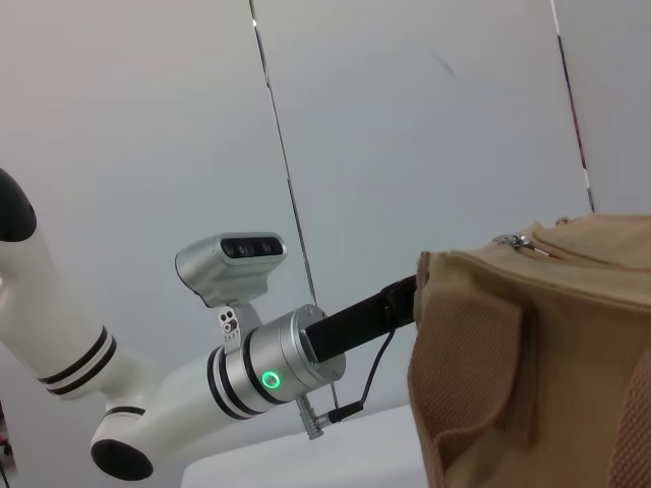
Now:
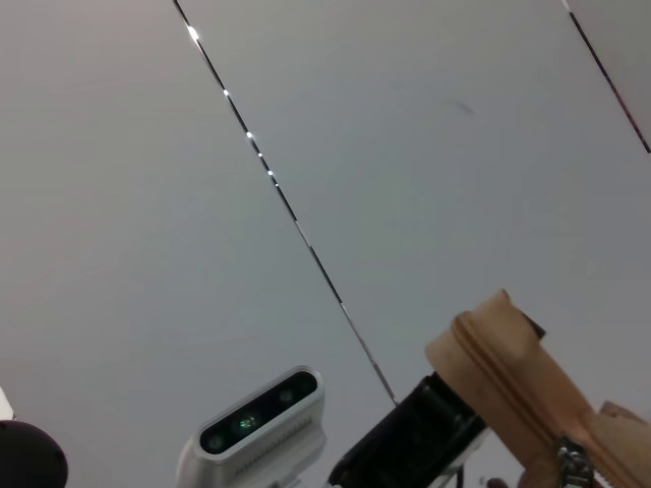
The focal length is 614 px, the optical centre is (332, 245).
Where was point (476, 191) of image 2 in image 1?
[433, 141]
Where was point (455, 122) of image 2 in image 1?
[433, 76]
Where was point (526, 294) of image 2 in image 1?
[447, 239]
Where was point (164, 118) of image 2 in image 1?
out of view
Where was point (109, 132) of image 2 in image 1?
out of view
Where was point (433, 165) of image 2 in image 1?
[405, 107]
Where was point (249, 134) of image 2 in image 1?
[255, 25]
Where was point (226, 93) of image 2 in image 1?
out of view
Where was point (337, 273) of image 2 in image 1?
[296, 173]
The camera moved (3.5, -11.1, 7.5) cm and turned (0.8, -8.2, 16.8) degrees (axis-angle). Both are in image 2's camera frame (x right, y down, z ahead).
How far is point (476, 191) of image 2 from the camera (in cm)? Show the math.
Same point in image 1: (433, 141)
Lens distortion: small
Without the rotation = (433, 141) rotated by (-0.8, 8.2, -16.8) degrees = (490, 108)
Disparity in y = 108 − 191 = -83 px
Pixels from centre = 108 − 245 = -137 px
Depth = (focal length × move down − pixels from centre × move ahead) / disparity = (614 × (-11.1) − (-137) × 7.5) / (-83) = (-6815.4 − (-1027.5)) / (-83) = -5787.9 / (-83) = 69.7 cm
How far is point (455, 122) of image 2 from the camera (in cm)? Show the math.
Same point in image 1: (433, 76)
Lens distortion: small
Without the rotation = (433, 76) rotated by (-0.8, 8.2, -16.8) degrees = (470, 45)
Disparity in y = 45 − 122 = -77 px
Pixels from centre = 45 − 245 = -200 px
Depth = (focal length × move down − pixels from centre × move ahead) / disparity = (614 × (-11.1) − (-200) × 7.5) / (-77) = (-6815.4 − (-1500)) / (-77) = -5315.4 / (-77) = 69.0 cm
